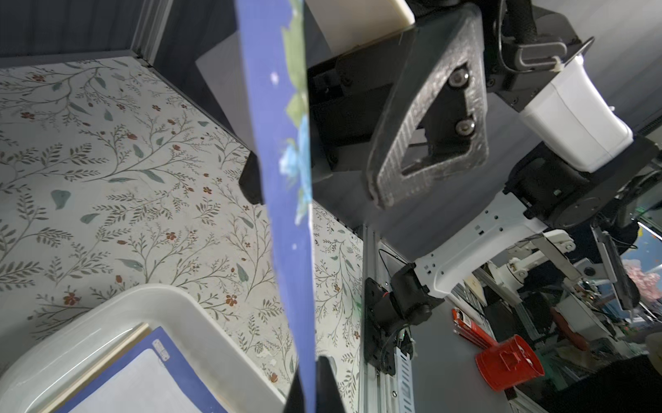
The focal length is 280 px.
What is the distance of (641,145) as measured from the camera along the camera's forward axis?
32.2cm

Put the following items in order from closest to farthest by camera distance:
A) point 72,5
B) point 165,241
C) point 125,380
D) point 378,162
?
point 378,162 < point 125,380 < point 165,241 < point 72,5

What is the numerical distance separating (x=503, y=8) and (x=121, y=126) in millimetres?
544

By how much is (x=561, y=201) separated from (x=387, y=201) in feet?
1.266

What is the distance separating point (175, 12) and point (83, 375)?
2.309 ft

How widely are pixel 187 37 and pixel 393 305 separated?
28.93 inches

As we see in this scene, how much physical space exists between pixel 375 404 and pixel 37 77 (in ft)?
2.382

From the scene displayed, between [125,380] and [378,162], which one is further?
[125,380]

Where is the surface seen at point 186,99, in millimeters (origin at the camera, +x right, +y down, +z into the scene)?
(-347, -239, 644)

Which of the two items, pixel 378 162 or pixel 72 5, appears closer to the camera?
pixel 378 162

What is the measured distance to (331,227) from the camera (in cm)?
71.1

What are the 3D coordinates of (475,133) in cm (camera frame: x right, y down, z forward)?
(5.9, -2.8, 11.9)

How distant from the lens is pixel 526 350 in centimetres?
72.9

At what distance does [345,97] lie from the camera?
0.163 m

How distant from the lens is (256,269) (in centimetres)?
46.2

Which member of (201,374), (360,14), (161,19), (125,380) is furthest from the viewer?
(161,19)

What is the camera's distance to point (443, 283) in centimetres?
48.4

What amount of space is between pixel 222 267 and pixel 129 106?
0.348 metres

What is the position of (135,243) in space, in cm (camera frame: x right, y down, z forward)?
(-26.1, 4.7, 35.1)

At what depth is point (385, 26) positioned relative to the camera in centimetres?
13.7

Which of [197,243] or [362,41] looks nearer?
[362,41]

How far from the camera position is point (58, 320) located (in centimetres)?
25.3

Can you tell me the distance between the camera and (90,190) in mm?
353
